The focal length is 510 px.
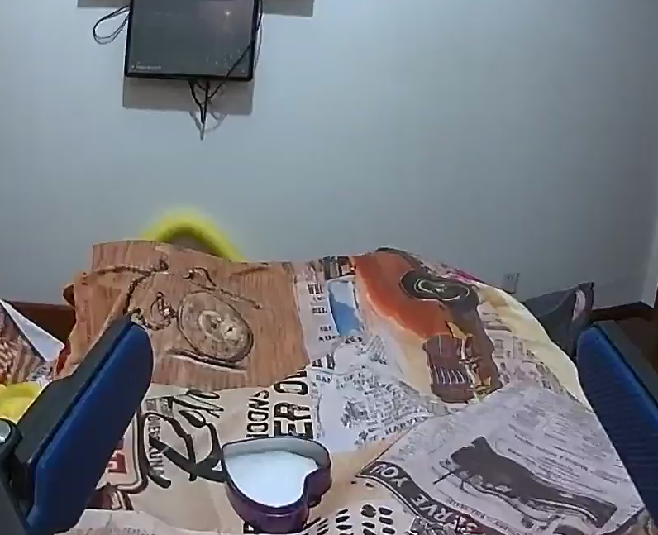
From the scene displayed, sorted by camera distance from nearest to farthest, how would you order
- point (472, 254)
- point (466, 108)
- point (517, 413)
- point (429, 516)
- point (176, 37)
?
point (429, 516) → point (517, 413) → point (176, 37) → point (466, 108) → point (472, 254)

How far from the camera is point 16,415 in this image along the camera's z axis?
55.1 cm

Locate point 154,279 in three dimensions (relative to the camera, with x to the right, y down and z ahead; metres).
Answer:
(-0.283, 0.027, 0.794)

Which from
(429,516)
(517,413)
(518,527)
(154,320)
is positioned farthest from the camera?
(154,320)

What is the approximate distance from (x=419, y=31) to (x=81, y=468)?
1728 mm

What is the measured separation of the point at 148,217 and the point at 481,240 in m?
1.21

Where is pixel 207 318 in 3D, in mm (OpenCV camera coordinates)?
(-195, 86, 805)

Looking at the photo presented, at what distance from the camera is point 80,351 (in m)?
0.70

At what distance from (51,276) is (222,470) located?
56.15 inches

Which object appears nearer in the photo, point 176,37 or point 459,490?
point 459,490

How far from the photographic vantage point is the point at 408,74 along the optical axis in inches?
63.07

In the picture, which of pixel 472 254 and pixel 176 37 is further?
pixel 472 254

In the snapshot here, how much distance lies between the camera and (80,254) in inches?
61.72

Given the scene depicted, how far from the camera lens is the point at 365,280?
3.352ft

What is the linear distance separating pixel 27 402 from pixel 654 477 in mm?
715

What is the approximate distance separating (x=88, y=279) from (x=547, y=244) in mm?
1753

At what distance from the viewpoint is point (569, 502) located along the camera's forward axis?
14.94 inches

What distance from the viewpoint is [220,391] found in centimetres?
66.3

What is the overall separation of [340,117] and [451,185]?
0.48 meters

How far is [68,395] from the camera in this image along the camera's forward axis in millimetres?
88

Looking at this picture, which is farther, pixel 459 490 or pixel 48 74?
pixel 48 74

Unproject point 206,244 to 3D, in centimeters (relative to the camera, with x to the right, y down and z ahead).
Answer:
(-40.4, -6.9, 164.1)

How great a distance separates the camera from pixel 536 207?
1.88 meters
